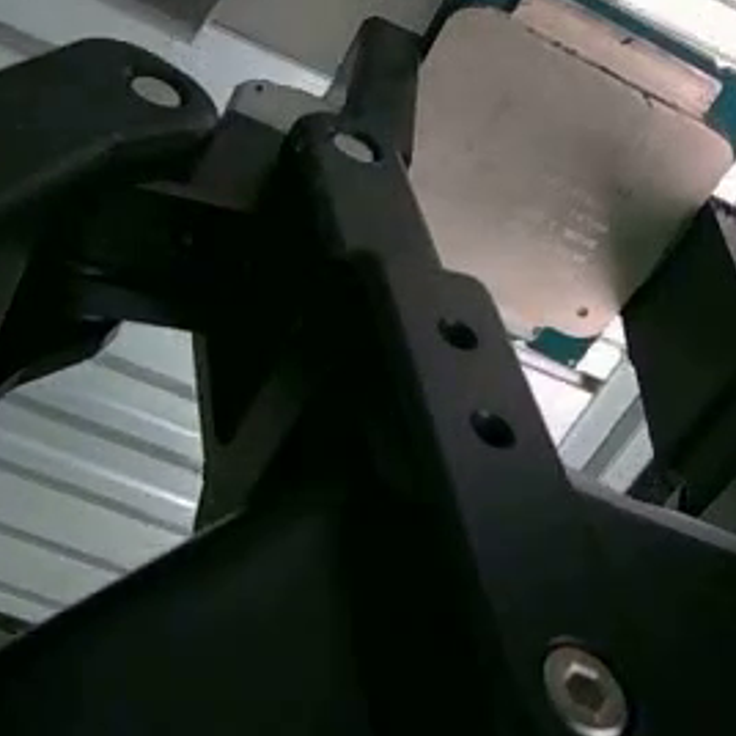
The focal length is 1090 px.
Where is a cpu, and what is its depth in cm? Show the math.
Pixel: (586, 168)
Opposite edges: (424, 55), (669, 246)
Apparent size = √((669 - 424)² + (246 - 55)²) = 311 px
Actual size ≈ 4.4 cm
Distance from the camera = focal length × actual size / apparent size = 1090 × 4.4 / 311 = 15.4 cm
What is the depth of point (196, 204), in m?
0.103
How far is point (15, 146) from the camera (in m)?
0.090
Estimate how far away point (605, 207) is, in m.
0.151
